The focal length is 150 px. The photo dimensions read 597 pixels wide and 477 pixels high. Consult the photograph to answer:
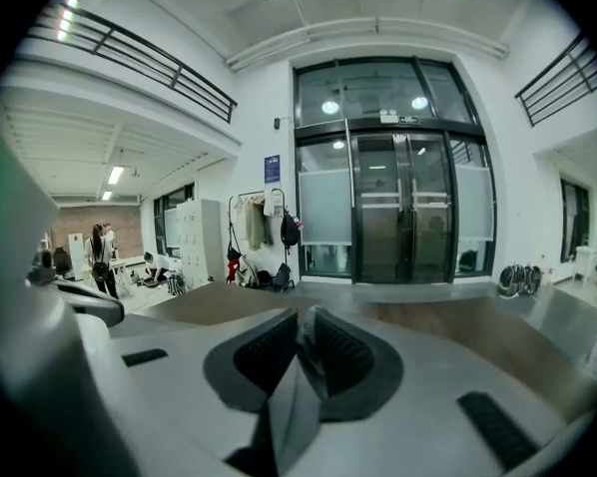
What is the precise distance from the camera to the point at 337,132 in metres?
2.096

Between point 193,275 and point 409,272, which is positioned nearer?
point 409,272

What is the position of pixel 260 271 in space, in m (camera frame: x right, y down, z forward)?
(-0.632, 0.549, 2.413)

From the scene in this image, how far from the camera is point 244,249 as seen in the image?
2614mm

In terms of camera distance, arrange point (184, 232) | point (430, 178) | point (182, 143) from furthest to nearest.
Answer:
point (184, 232), point (182, 143), point (430, 178)

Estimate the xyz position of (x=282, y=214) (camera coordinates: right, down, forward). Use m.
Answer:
(-0.257, -0.380, 2.311)

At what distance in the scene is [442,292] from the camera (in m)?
1.542

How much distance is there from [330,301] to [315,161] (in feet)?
7.968

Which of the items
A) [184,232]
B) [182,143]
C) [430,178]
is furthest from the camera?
[184,232]

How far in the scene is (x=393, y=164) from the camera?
6.222 feet

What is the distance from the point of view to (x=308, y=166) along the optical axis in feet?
7.932

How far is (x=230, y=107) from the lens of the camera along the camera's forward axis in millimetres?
2319

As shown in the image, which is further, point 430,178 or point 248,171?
point 248,171

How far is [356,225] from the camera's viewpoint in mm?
2195

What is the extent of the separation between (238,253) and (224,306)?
6.956 feet

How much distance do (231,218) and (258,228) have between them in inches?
27.66

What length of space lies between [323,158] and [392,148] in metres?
1.118

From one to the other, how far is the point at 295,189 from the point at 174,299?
228.2 centimetres

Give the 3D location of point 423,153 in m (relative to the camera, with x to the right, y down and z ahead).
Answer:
(1.906, -1.312, 1.686)

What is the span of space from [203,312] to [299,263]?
7.278 feet

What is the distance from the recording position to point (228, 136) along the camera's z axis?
2171 mm

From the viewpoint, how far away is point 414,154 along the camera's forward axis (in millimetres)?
1744
